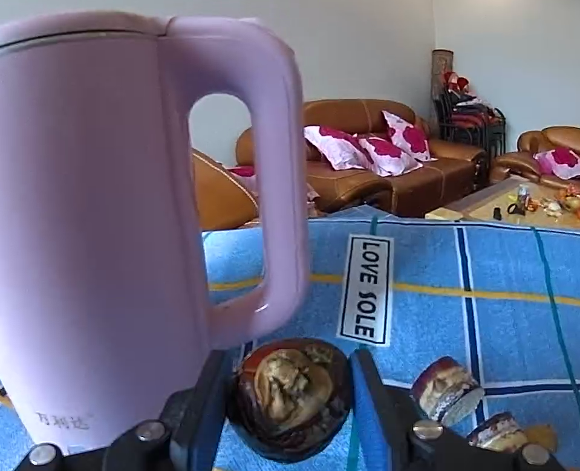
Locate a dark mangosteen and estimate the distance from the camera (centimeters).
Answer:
[291,401], 9.4 centimeters

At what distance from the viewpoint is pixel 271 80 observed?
5.76 inches

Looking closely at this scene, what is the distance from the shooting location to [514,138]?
3473mm

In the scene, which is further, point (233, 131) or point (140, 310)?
point (233, 131)

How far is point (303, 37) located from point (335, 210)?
1.606m

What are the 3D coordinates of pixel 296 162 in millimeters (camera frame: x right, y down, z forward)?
(3, -33, 163)

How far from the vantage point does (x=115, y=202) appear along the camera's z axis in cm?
12.7

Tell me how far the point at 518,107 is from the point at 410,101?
1.241m

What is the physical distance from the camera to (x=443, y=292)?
0.829ft

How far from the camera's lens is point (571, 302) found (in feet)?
0.766

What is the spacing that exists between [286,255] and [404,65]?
154.76 inches

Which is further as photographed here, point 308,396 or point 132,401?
point 132,401

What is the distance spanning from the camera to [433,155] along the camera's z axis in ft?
9.786

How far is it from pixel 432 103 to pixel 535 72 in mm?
1295

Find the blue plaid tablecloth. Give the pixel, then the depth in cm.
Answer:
[481,289], 25.2 cm

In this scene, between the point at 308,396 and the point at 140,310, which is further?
the point at 140,310

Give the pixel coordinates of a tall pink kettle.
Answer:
[88, 240]

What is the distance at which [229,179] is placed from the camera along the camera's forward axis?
3.221ft

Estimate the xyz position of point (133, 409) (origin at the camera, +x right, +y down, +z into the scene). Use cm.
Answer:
(-7.3, 8.0, 14.8)

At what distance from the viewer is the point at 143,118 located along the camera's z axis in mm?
129
